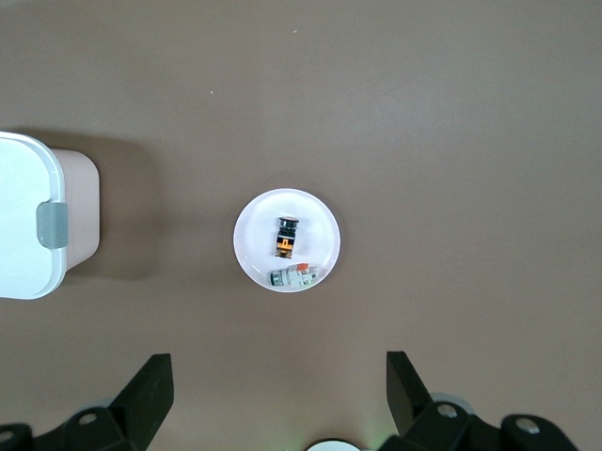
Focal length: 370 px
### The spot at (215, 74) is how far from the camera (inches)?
23.5 inches.

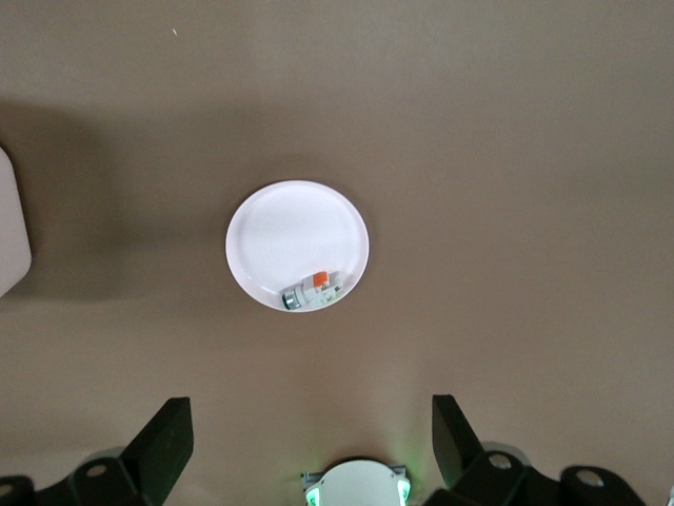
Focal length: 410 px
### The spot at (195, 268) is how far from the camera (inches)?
21.6 inches.

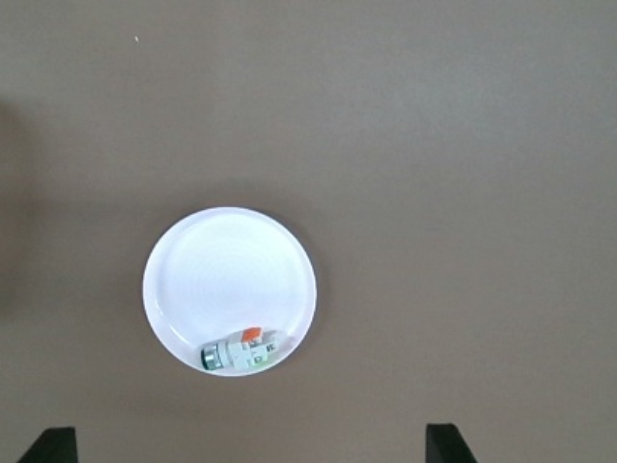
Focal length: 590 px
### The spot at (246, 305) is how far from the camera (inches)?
25.2 inches.

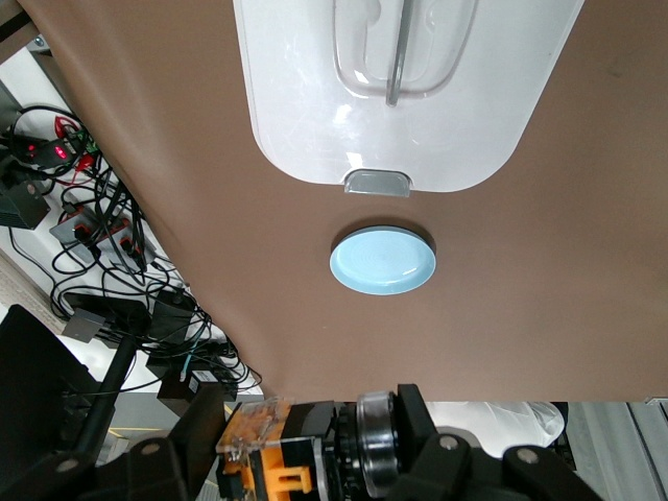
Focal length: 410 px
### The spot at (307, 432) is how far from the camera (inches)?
5.1 inches.

